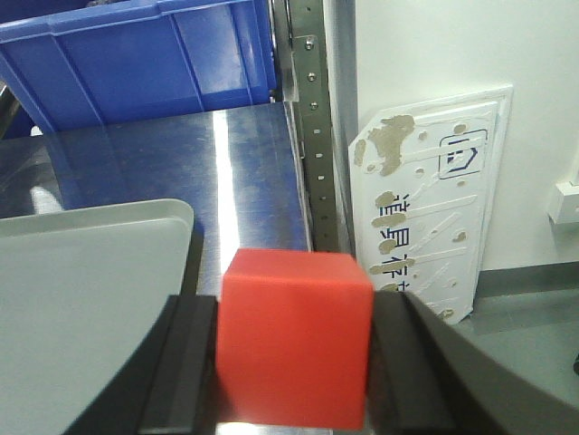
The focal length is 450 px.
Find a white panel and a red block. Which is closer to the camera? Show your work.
White panel: pixel (434, 218), depth ~ 99.3 cm
Red block: pixel (294, 354), depth ~ 9.4 cm
Compare the depths: 9.4 < 99.3
Closer to the camera: red block
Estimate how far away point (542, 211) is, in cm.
104.9
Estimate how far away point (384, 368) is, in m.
0.088
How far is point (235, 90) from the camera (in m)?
0.600
